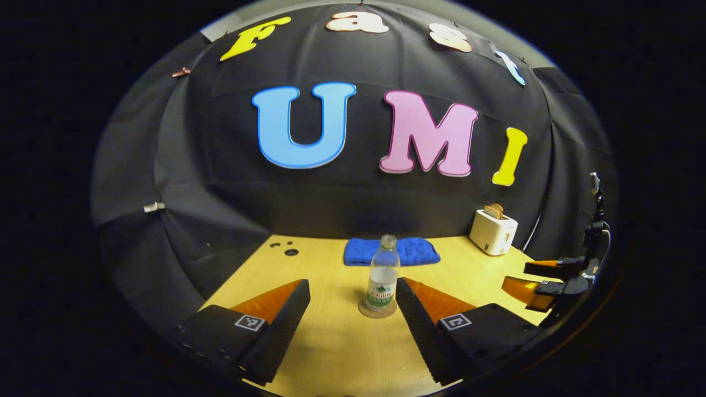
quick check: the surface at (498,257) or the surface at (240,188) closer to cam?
The surface at (498,257).

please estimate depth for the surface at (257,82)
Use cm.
44.8 cm.

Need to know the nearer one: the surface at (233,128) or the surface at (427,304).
The surface at (427,304).

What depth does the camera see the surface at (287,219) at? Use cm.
67.5 cm.

